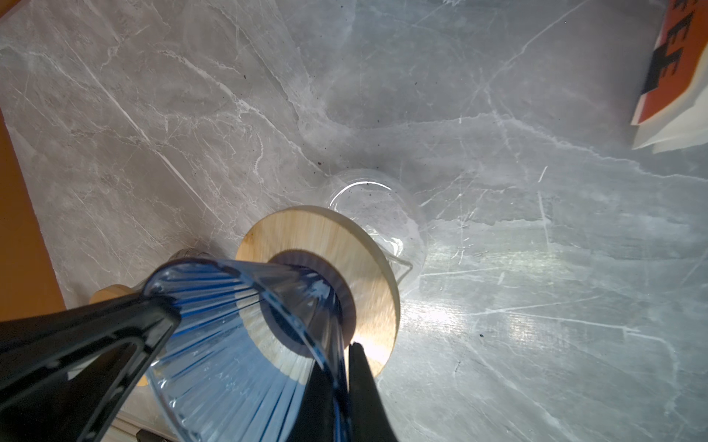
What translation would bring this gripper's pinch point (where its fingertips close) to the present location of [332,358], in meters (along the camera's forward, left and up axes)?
(-0.019, 0.003, 0.009)

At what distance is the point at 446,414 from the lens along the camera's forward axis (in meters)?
0.252

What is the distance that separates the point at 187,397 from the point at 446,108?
0.238 metres

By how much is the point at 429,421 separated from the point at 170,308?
11.03 inches

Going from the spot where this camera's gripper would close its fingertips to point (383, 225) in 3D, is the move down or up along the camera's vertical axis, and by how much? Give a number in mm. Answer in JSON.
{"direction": "up", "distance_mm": 40}

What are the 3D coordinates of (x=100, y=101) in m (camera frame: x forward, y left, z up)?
(0.352, 0.348, 0.151)

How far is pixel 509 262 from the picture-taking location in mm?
205

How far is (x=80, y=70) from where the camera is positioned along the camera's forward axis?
1.163 feet

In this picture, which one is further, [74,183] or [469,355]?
[74,183]

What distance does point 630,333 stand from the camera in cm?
18.5

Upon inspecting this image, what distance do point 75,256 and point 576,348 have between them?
0.748 meters

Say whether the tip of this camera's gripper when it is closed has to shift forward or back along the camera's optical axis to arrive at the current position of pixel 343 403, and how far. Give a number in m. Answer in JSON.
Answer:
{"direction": "back", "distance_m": 0.026}

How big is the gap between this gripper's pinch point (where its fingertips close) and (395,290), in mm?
41

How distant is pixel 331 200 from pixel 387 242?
0.068 metres

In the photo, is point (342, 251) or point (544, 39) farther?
point (544, 39)

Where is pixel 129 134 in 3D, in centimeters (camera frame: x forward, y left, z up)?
(34.3, 29.8, 10.4)

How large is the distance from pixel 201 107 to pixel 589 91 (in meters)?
0.355

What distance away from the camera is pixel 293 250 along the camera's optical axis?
12.9 cm

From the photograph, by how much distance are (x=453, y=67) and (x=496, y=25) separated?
35 millimetres

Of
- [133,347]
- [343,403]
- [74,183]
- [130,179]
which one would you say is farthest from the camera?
[74,183]

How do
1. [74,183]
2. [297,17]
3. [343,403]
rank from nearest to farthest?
1. [343,403]
2. [297,17]
3. [74,183]

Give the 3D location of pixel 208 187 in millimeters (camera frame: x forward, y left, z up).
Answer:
(310, 171, 31)

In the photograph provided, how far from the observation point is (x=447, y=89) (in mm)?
196

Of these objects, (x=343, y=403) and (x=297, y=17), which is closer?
(x=343, y=403)

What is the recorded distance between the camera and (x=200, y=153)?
0.303 metres

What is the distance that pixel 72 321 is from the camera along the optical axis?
0.084 meters

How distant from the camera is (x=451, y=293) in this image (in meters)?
0.227
